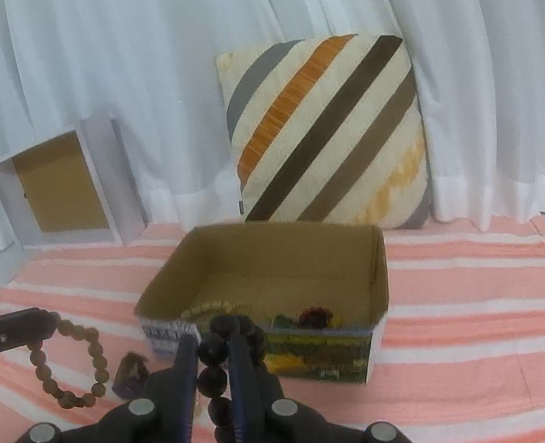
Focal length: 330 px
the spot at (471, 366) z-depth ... 300 mm
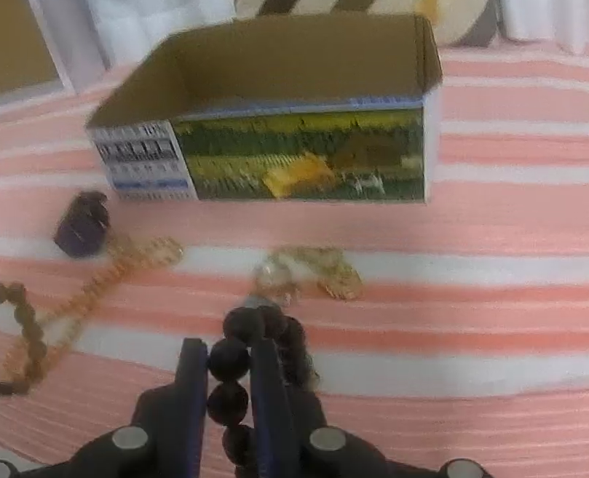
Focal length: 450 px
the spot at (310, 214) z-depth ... 332 mm
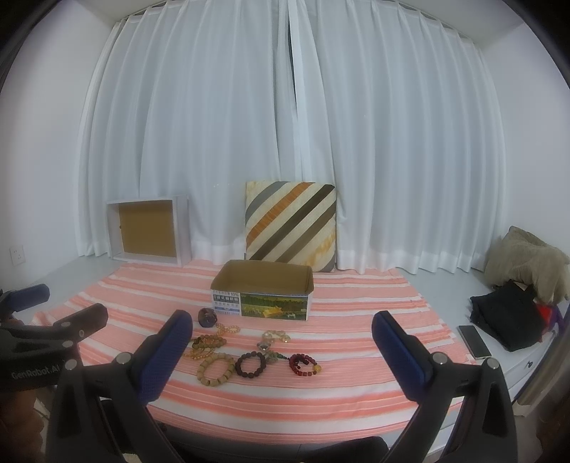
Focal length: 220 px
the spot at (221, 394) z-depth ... 329 mm
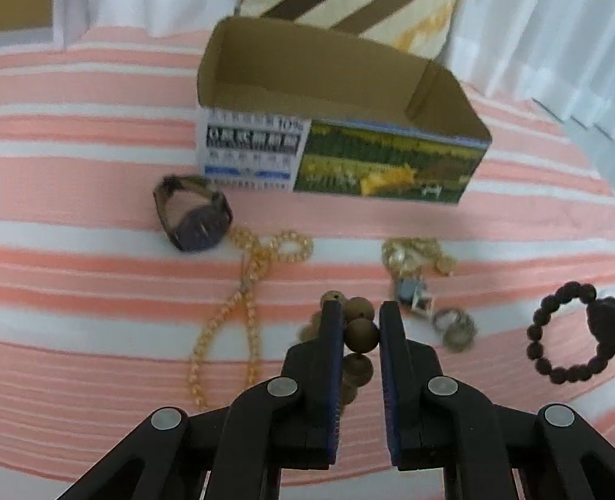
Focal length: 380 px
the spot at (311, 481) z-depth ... 187 mm
